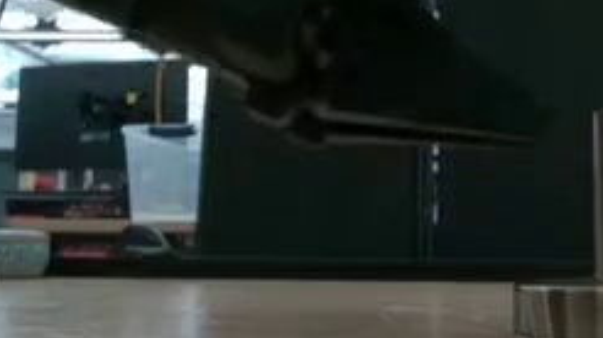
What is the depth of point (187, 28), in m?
0.26
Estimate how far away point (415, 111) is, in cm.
25.0
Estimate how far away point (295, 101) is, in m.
0.30
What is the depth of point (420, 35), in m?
0.25
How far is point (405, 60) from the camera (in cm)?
25.4
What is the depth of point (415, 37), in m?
0.26
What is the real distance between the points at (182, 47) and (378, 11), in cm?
6.8
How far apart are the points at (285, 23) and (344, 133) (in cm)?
11.2
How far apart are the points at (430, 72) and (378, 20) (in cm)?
2.3
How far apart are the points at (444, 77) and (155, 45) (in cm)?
10.1
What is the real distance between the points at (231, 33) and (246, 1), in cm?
0.8
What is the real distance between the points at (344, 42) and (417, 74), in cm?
3.2
